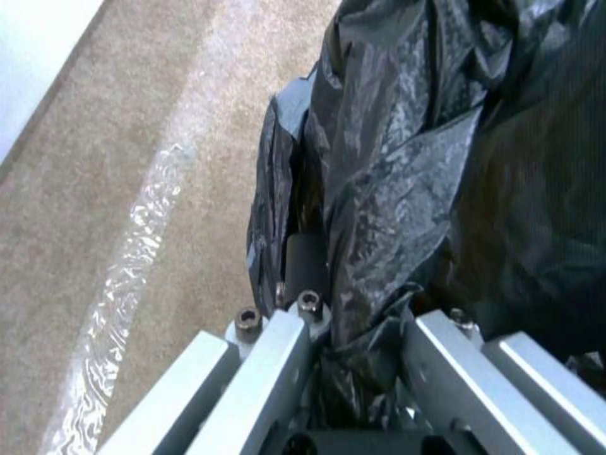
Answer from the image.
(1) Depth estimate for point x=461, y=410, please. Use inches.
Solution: Along the camera's viewing axis, point x=461, y=410 is 2.9 inches out.
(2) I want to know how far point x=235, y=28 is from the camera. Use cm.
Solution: In camera coordinates, point x=235, y=28 has a depth of 52.0 centimetres.
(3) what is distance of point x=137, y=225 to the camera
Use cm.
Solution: Along the camera's viewing axis, point x=137, y=225 is 37.8 centimetres out.
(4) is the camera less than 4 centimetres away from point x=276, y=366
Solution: no
